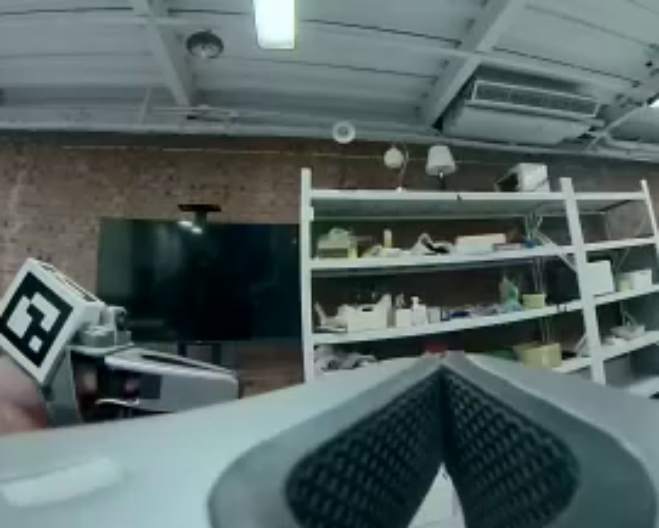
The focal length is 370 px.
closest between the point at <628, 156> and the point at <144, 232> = The point at <144, 232>
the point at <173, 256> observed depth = 2.35 m
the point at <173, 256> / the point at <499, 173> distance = 2.69 m
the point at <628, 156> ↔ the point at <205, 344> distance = 4.33 m
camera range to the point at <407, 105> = 3.03 m
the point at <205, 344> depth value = 2.34 m
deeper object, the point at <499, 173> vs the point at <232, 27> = The point at <499, 173>
